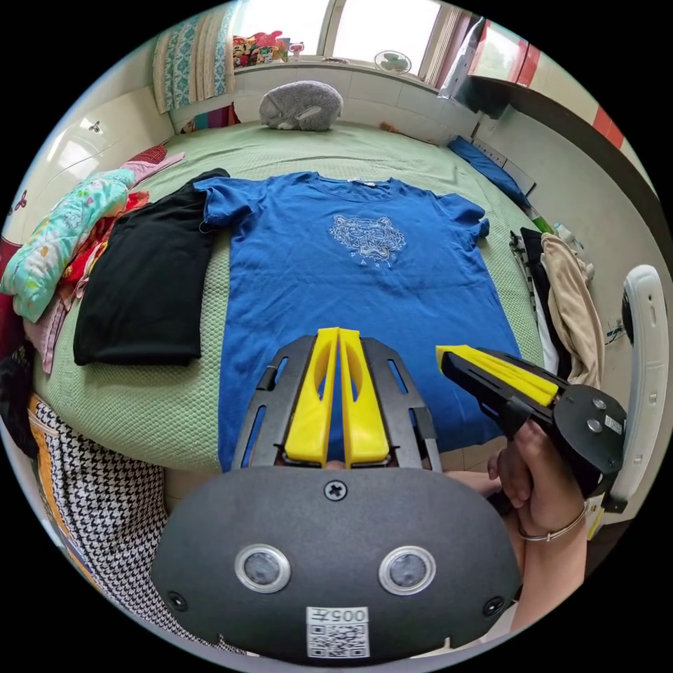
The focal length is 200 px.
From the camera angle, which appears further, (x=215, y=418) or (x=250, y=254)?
(x=250, y=254)

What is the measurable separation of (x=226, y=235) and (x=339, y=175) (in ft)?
1.005

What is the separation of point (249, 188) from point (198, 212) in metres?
0.136

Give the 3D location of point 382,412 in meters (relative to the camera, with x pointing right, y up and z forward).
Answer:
(0.017, -0.029, 0.075)

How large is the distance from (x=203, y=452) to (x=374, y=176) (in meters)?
0.632

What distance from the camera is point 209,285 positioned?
23.0 cm

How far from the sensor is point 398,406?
0.077 meters

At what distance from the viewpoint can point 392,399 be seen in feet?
0.263

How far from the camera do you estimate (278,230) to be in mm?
270

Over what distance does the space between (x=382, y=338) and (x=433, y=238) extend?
0.235m

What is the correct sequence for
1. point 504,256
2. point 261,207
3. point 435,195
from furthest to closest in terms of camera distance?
1. point 435,195
2. point 504,256
3. point 261,207

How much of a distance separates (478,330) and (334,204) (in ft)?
1.068

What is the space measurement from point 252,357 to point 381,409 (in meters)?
0.175

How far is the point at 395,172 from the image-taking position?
41.7 cm

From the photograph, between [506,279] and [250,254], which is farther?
[506,279]

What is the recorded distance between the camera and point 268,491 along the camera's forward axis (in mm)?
45

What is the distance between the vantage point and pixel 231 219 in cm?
23.5

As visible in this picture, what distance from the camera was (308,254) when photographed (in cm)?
26.4

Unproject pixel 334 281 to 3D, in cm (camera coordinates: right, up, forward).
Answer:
(-0.6, 7.9, 25.4)

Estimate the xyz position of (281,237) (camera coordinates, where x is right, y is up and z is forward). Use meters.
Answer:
(-0.088, 0.156, 0.267)

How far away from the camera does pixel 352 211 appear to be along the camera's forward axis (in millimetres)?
313

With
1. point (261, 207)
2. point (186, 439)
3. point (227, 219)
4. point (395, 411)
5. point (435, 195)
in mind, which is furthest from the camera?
point (435, 195)

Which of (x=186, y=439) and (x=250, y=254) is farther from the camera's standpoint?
(x=250, y=254)
